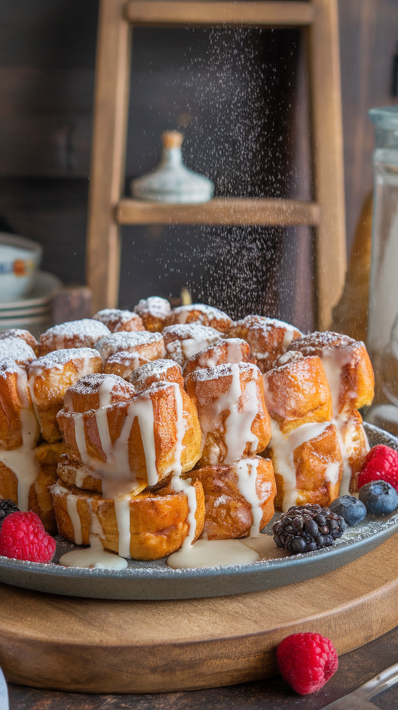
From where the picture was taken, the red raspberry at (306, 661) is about 38 centimeters away.
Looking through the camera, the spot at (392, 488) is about 48 centimeters away.
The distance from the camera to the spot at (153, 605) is 41 centimeters.
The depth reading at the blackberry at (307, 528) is 43 centimeters.
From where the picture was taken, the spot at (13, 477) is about 47 centimeters away.
